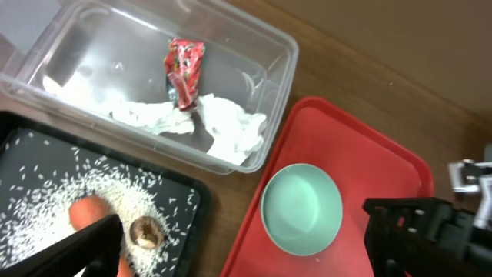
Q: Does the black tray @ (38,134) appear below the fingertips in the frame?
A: no
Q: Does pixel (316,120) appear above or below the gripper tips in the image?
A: above
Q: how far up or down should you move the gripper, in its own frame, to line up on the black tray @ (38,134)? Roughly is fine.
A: 6 cm down
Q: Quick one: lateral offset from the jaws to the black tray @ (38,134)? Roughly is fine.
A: 26 cm left
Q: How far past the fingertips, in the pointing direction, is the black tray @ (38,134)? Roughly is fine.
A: 21 cm
